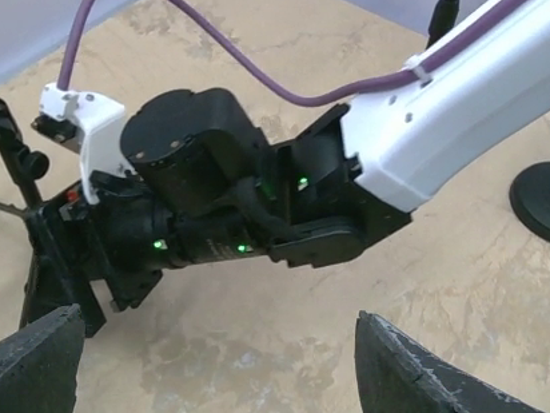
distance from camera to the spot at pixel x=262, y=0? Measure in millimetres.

Estimated at 844 millimetres.

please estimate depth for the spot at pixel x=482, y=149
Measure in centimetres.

Approximately 31.1 centimetres.

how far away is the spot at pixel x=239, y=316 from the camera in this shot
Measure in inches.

The camera is 20.5 inches from the spot at pixel x=239, y=316.

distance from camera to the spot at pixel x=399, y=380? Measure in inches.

I'd say 4.1 inches.

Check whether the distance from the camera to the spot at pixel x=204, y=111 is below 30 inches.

yes

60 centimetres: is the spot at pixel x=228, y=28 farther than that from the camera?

yes

